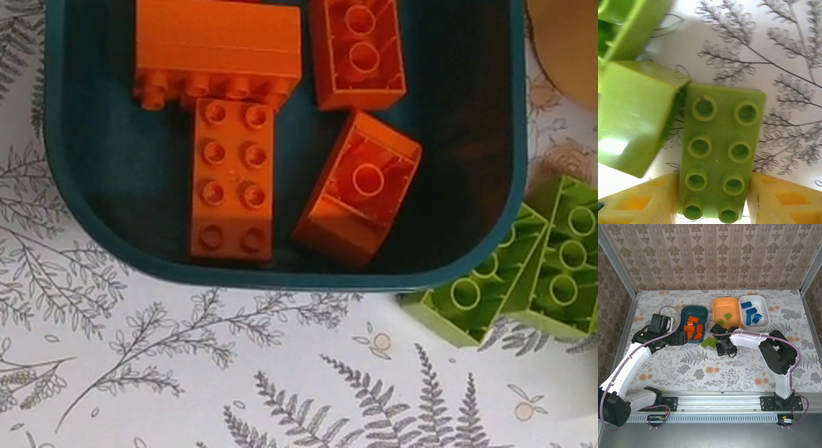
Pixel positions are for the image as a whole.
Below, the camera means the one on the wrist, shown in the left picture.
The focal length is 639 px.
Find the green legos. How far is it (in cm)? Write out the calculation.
Position in the image: (553, 270)
Edges: (542, 330), (580, 181)
Size in pixels = √((580 − 542)² + (330 − 181)²) = 154 px
Real size ≈ 6.7 cm
Distance = focal length × real size / size in pixels = 639 × 6.7 / 154 = 27.8 cm
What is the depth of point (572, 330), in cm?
26.7
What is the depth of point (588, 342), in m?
0.291
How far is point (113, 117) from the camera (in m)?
0.261
